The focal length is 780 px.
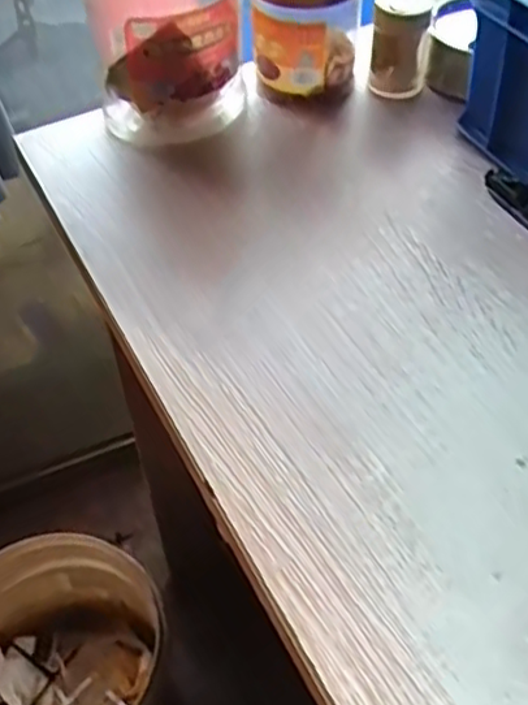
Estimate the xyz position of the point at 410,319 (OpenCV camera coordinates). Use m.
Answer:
(0.088, -0.020, 0.470)

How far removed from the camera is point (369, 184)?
0.562 m

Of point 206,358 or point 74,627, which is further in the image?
point 74,627

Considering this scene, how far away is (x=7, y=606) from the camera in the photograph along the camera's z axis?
97.8 cm

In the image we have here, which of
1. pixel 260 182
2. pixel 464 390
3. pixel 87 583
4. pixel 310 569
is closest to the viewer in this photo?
pixel 310 569

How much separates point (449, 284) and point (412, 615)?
21.5 cm

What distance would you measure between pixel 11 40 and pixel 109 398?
739mm

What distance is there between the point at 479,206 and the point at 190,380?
24.2 centimetres

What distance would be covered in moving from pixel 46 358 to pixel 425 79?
0.946 meters

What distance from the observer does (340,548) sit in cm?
38.1

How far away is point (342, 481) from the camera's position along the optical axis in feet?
1.324

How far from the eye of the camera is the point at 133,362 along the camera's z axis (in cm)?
44.9

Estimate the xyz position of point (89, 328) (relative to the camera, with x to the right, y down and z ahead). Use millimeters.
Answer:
(-331, -46, 1455)

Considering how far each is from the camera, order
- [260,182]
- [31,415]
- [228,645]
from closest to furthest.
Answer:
[260,182] < [228,645] < [31,415]

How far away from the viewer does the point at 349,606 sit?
0.362 m

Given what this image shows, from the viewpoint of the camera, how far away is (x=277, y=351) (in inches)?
18.00

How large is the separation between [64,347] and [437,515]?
1.126 meters

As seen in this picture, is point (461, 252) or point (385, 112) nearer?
point (461, 252)

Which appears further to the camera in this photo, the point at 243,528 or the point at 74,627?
the point at 74,627

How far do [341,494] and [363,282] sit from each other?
0.491 ft

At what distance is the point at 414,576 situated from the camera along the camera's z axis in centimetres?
37.1

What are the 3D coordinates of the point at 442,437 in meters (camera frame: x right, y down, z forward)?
(0.095, 0.045, 0.420)

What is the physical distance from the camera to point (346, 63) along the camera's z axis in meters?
0.617
